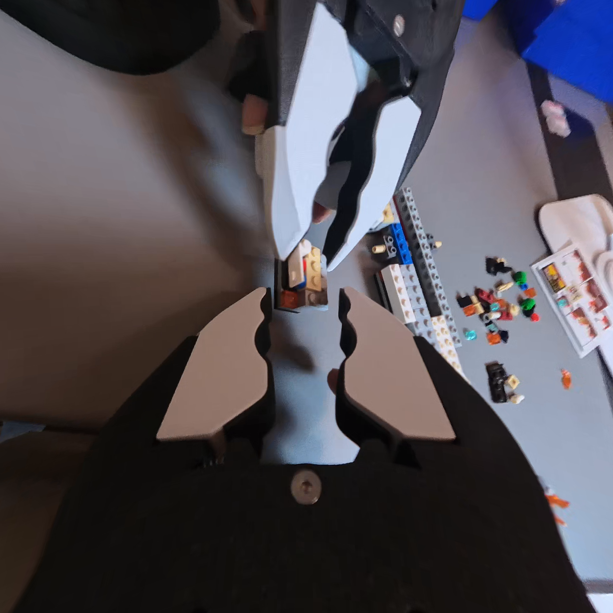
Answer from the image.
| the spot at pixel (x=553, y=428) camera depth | 213 mm |
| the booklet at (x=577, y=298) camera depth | 262 mm |
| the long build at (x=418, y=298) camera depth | 178 mm |
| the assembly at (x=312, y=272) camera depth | 131 mm |
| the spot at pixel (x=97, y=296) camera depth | 130 mm |
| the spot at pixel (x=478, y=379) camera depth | 199 mm |
